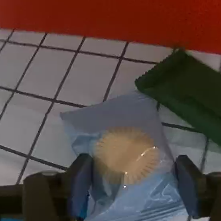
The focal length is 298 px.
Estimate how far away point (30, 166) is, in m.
0.192
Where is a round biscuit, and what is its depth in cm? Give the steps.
Pixel: (126, 155)
Edges: (97, 171), (151, 139)
Apparent size = √((151 - 97)² + (171 - 139)²) = 63 px
Actual size ≈ 3.1 cm
Distance from the camera = focal length · actual size / apparent size = 298 · 3.1 / 63 = 14.7 cm
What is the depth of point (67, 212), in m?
0.089
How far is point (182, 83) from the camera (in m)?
0.200
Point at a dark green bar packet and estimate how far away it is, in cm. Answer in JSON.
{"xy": [206, 101], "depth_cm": 18.8}
